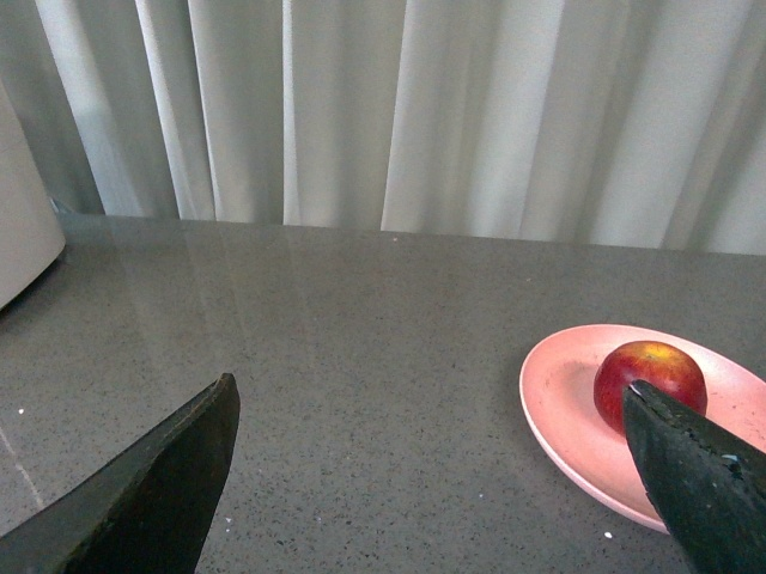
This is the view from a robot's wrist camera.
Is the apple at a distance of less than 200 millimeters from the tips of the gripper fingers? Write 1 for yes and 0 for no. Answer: 0
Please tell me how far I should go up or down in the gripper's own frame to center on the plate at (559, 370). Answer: Down by 223 millimeters
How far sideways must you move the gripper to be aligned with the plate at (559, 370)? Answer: Right by 162 millimeters
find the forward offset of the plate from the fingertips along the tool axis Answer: ~282 millimeters
